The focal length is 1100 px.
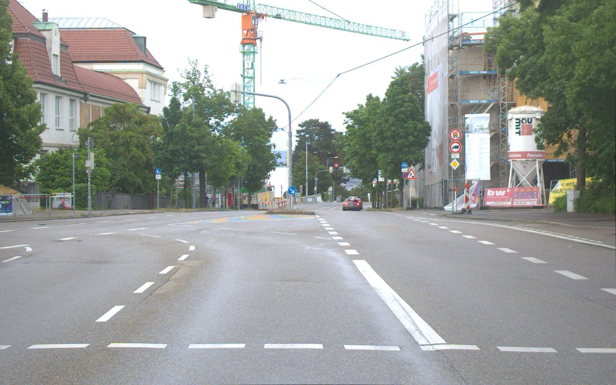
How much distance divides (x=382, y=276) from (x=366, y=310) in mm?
4611

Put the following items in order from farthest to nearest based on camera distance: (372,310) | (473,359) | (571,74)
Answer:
(571,74)
(372,310)
(473,359)

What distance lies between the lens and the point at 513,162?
76244 millimetres

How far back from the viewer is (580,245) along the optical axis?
86.4 ft

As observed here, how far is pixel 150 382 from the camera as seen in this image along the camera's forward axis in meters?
8.13

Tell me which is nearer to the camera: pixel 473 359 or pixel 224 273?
pixel 473 359

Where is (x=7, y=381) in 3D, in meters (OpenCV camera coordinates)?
(-2.20, 1.42, 8.13)

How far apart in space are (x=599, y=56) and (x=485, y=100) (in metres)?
37.1

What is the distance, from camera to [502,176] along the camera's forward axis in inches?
3008

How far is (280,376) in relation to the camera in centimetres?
840

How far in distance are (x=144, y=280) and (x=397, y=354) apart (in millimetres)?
7497

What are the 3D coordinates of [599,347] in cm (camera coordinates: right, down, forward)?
(273, 147, 1020)

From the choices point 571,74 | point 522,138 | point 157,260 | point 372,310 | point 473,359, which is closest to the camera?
point 473,359

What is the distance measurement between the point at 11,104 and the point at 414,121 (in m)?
28.9

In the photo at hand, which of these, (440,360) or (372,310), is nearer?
(440,360)

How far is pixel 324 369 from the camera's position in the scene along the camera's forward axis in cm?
886

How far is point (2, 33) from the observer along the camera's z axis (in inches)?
2320

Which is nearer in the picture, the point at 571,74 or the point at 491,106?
the point at 571,74

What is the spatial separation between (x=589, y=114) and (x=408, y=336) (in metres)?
36.8

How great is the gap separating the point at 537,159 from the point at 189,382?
6442 cm

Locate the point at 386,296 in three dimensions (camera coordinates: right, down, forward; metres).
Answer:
(1.04, 1.39, 14.26)

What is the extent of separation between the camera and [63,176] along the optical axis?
223 ft

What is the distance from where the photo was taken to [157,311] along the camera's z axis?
1252cm
